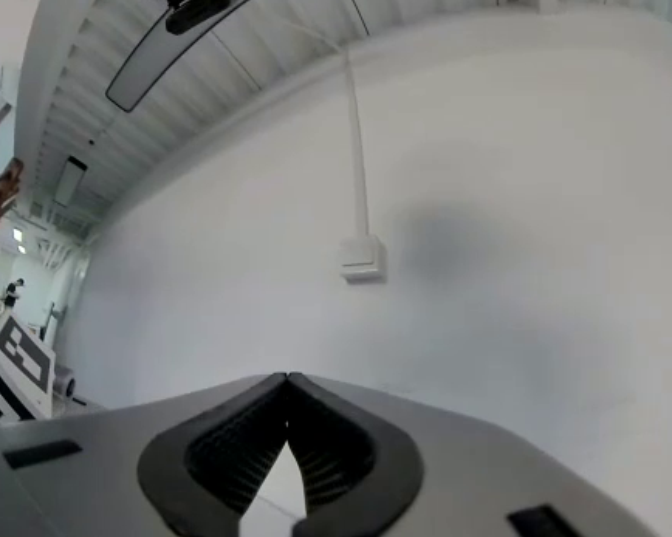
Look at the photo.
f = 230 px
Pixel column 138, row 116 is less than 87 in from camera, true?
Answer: Yep.
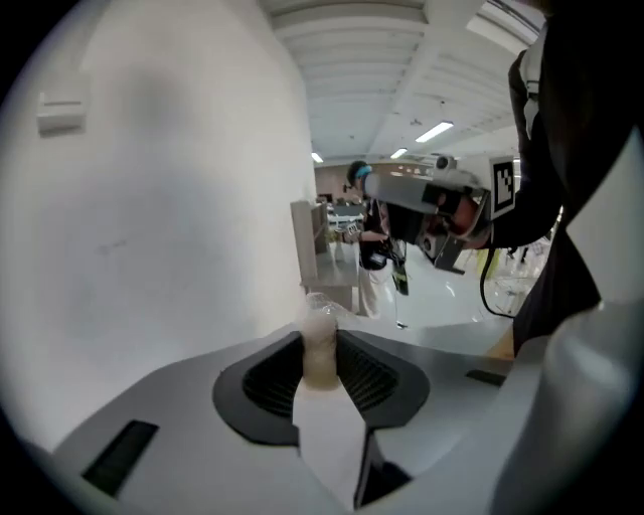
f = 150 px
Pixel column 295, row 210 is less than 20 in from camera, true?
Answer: Nope.
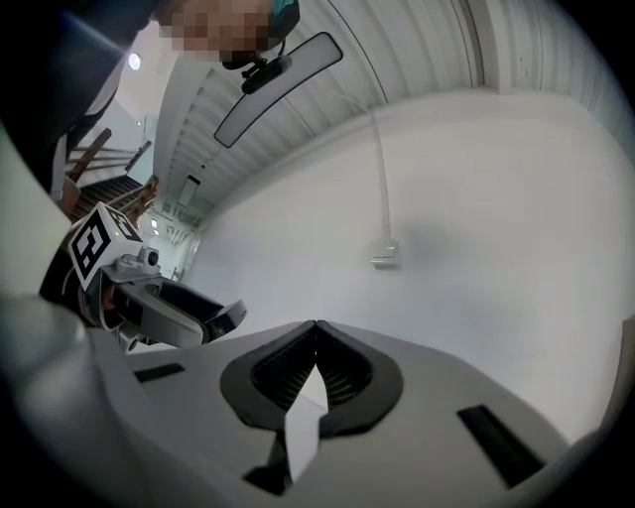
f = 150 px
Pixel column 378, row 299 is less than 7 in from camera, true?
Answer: Nope.
